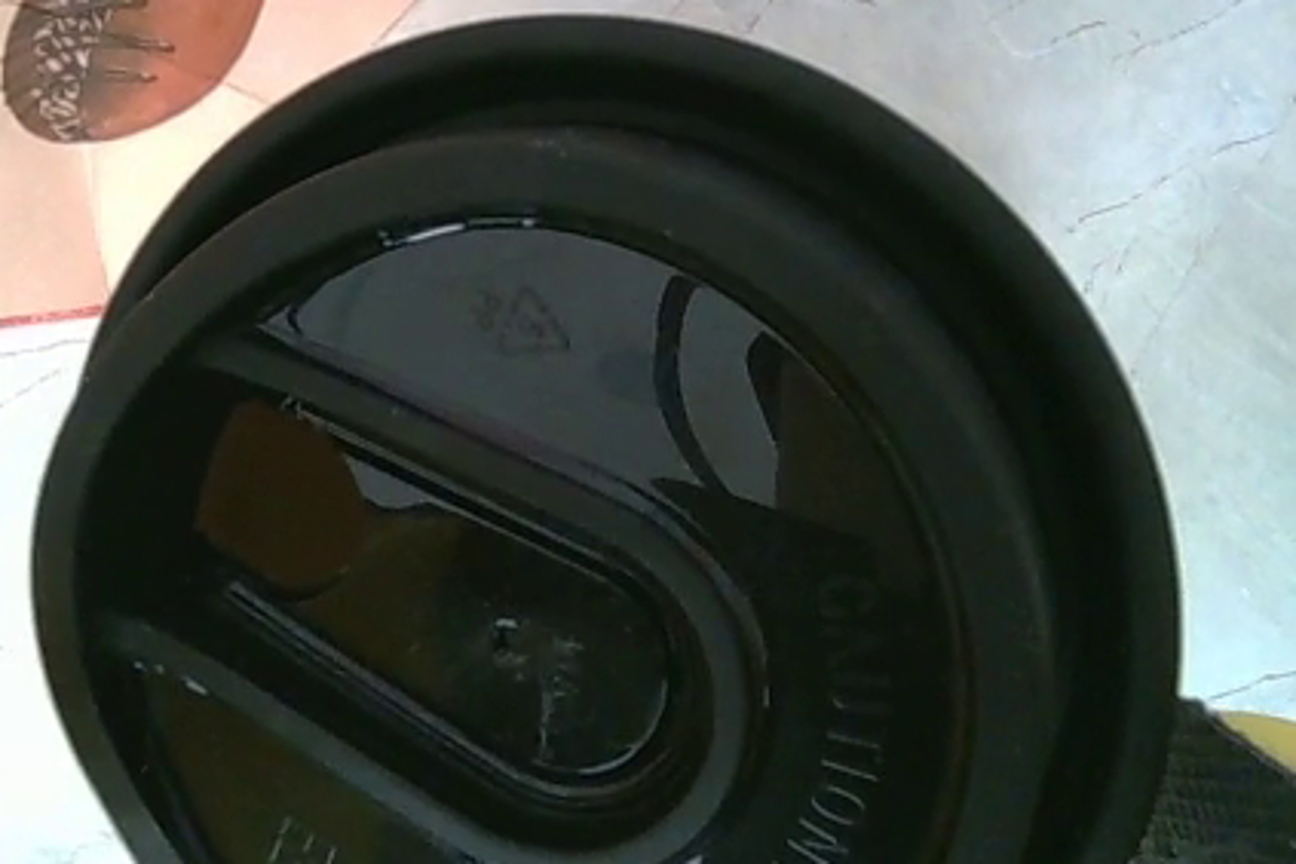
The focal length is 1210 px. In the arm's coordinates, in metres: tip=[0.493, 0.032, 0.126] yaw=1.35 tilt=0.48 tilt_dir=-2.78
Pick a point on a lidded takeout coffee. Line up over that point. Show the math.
Lidded takeout coffee: at (605, 543)
Where the gripper would land: (547, 782)
Gap right in the image ≈ 0.007 m
Gap up in the image ≈ 0.021 m
Image right, in the arm's axes = (cos(yaw), sin(yaw)) = (cos(1.35), sin(1.35)) = (0.219, 0.976)
Image up, in the arm's axes = (-sin(yaw), cos(yaw)) = (-0.976, 0.219)
Move = gap right × image right + gap up × image up = 0.007 × (0.219, 0.976) + 0.021 × (-0.976, 0.219) = (-0.019, 0.011) m
Goal = tip + move = (0.493, 0.032) + (-0.019, 0.011) = (0.474, 0.043) m
Distance to move = √((-0.019)² + 0.011²) = 0.022 m
Already lined up (within 0.02 m)? 0.022 ≥ 0.02, so no
